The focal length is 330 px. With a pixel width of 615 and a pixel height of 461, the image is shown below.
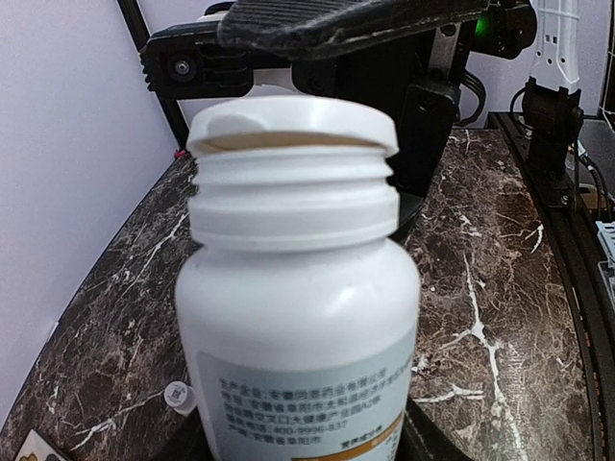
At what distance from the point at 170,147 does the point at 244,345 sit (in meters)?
0.82

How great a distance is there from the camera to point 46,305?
43.6 centimetres

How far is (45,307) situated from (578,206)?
0.84 metres

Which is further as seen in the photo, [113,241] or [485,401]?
[113,241]

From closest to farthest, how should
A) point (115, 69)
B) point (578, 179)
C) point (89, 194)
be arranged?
point (578, 179), point (89, 194), point (115, 69)

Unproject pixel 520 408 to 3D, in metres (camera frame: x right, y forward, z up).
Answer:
(0.194, 0.215, -0.155)

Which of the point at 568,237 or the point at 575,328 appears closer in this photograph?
the point at 575,328

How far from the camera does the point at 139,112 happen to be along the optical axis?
662 millimetres

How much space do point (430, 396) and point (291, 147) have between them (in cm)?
28.4

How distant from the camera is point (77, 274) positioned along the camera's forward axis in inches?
19.90

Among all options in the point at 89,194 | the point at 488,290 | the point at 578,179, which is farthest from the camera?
the point at 89,194

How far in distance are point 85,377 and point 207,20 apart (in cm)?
43.4

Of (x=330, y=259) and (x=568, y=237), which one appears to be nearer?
(x=330, y=259)

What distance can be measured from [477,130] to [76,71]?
774 millimetres

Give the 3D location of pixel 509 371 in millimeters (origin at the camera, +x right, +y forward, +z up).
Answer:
(194, 243, -129)

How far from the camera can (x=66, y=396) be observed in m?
0.32

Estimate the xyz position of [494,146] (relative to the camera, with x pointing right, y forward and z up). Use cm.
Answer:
(33.8, 49.1, 14.8)

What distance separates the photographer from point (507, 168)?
441 mm

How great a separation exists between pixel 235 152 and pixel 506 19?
211 mm

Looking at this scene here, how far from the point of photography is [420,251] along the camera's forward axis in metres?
0.38

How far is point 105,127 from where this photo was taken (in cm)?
56.8

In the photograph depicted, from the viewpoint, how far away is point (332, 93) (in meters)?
0.12

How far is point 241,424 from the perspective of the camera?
0.05 m
